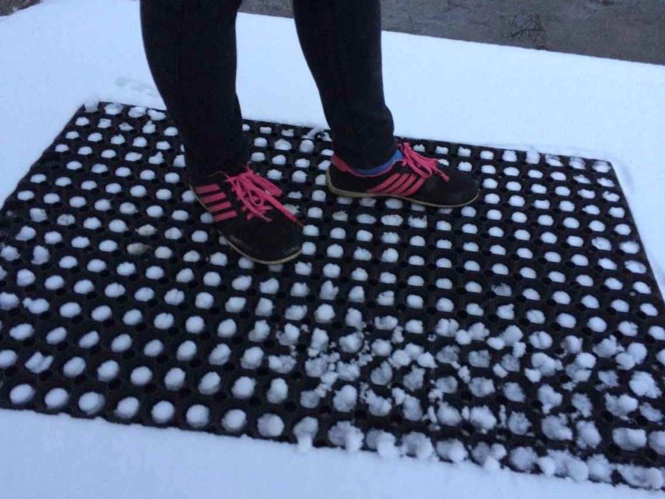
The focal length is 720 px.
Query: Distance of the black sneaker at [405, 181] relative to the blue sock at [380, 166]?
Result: 51 millimetres
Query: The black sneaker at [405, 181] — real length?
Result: 256 millimetres
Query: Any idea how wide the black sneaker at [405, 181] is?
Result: 94 millimetres
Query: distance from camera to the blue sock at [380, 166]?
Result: 1191 millimetres
